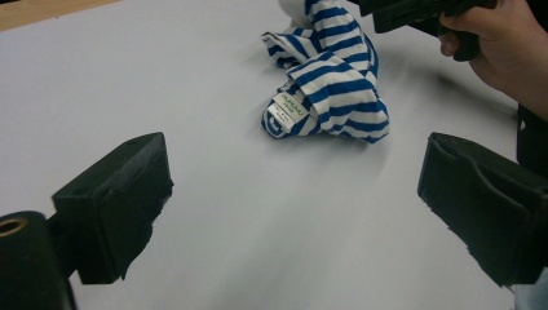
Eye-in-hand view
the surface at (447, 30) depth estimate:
29.8 centimeters.
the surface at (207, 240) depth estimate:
18.5 centimeters.
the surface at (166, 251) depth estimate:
17.5 centimeters.
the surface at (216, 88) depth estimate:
28.6 centimeters.
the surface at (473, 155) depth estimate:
7.4 centimeters.
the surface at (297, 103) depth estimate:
23.9 centimeters.
